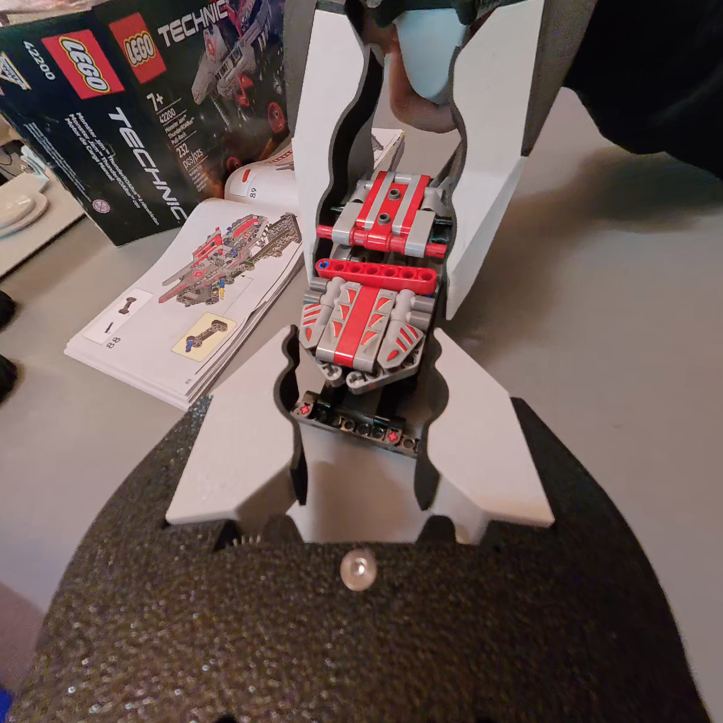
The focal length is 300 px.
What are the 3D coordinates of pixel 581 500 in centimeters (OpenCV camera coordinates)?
(4.7, 3.0, 6.5)

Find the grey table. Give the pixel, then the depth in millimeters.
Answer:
(586, 332), 195 millimeters

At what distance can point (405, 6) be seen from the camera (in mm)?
110

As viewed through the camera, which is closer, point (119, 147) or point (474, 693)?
point (474, 693)

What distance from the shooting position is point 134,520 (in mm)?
60

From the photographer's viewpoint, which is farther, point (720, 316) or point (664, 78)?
point (720, 316)

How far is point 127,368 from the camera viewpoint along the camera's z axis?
0.211 meters

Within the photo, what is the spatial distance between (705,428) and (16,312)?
487mm

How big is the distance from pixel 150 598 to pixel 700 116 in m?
0.320

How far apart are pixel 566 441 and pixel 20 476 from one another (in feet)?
1.020

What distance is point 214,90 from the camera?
0.899 ft

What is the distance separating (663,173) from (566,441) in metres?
0.290

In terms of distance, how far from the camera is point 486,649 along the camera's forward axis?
0.042 m

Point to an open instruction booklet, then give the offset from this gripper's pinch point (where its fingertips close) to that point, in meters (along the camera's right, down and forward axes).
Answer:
[188,297], offset (-0.139, -0.037, 0.091)

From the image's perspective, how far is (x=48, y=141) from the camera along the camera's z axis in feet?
0.733

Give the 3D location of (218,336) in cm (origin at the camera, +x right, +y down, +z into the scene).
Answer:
(-10.3, -1.8, 21.8)

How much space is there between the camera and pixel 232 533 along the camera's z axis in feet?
0.202

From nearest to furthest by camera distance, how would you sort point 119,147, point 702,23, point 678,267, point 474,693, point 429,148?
point 474,693 → point 702,23 → point 678,267 → point 119,147 → point 429,148

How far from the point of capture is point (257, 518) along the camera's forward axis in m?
0.065
